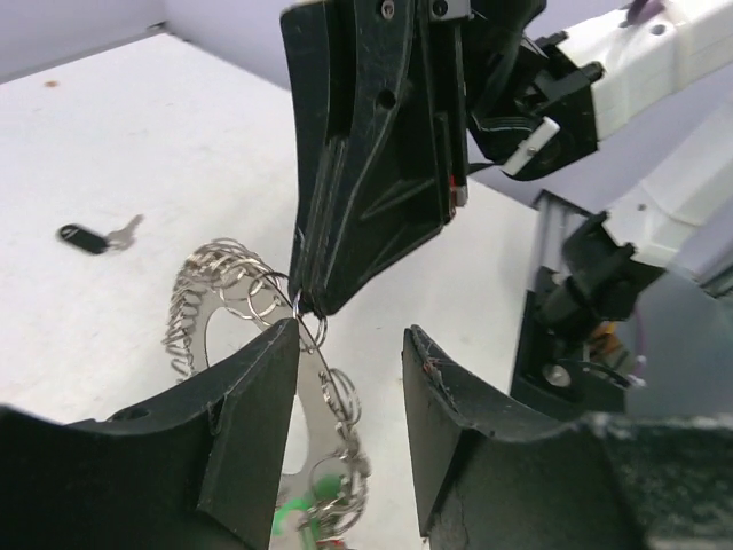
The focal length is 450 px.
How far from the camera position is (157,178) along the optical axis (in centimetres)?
51.9

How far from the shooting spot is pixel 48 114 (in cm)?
54.1

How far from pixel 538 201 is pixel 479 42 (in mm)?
587

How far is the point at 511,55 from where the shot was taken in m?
0.23

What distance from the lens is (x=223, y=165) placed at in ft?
1.87

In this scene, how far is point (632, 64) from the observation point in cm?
27.5

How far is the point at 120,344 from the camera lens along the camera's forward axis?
0.37m

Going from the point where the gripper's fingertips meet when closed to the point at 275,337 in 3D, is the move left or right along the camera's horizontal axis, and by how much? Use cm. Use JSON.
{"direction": "left", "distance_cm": 1.9}

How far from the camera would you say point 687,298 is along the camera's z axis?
26.58 inches

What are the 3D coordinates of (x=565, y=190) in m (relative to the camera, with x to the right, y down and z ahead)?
(0.334, -0.148, 0.744)

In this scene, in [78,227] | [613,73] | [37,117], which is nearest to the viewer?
[613,73]

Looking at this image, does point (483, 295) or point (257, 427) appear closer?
point (257, 427)

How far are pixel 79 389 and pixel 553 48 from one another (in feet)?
1.35

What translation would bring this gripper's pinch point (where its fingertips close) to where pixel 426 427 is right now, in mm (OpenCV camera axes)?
(18, 14, -56)

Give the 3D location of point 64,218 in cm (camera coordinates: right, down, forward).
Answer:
(-29.8, -6.1, 44.3)

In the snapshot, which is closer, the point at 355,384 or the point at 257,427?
the point at 257,427

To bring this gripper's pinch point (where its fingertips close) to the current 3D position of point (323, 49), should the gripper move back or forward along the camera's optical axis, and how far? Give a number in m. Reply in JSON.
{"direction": "forward", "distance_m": 0.028}

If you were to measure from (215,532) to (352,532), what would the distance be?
291 millimetres

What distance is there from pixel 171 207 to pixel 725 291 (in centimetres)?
80.7

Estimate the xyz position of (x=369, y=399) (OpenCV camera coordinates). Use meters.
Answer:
(0.005, 0.108, 0.407)

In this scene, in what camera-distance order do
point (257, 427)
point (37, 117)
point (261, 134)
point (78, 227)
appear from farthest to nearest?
point (261, 134)
point (37, 117)
point (78, 227)
point (257, 427)

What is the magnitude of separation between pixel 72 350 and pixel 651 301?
706 mm

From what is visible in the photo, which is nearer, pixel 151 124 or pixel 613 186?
pixel 151 124

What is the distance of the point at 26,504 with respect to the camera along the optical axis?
38mm

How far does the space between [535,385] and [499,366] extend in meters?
0.04

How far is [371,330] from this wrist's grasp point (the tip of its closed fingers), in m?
0.31

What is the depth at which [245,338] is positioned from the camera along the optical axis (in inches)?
16.28
